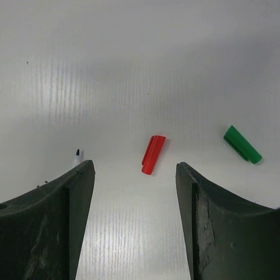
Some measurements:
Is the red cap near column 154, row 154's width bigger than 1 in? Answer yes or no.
No.
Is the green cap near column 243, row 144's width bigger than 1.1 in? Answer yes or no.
No.
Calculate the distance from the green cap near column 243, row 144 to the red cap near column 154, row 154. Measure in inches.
About 3.4 in.
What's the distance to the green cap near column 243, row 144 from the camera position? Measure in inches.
About 8.6 in.
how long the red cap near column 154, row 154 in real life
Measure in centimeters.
About 4.1 cm.
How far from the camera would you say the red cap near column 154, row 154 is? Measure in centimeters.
About 23.2 cm.
